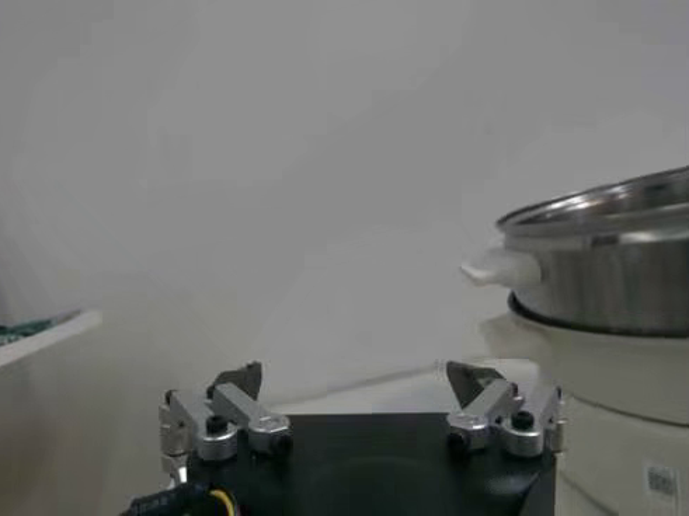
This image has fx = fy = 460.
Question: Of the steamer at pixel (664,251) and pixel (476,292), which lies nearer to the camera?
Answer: The steamer at pixel (664,251).

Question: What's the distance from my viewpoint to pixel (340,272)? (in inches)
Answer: 26.8in.

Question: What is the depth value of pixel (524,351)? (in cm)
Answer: 35.1cm.

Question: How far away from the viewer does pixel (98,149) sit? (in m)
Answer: 0.681m.

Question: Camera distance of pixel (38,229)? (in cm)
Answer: 70.0cm.

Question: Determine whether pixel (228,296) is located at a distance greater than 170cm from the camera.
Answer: Nope.

